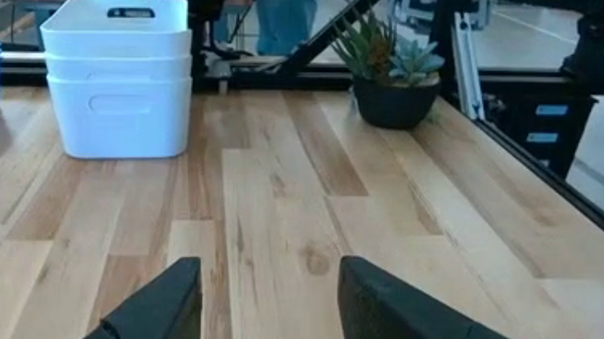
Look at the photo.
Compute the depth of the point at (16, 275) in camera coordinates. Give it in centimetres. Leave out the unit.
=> 33.3
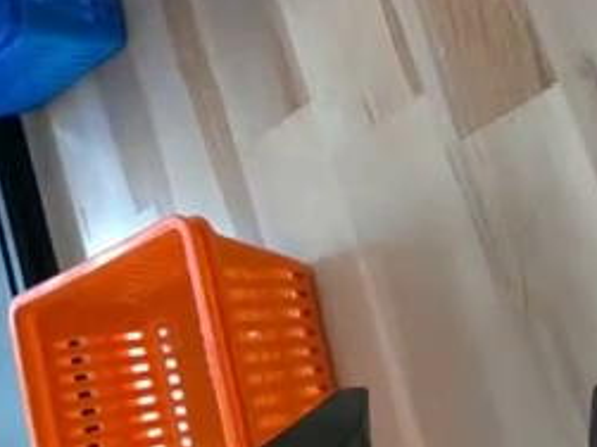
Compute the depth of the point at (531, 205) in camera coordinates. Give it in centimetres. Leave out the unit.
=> 23.4
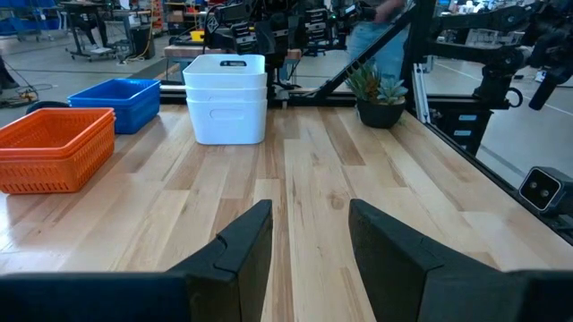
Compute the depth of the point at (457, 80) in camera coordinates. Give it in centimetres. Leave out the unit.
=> 288.8
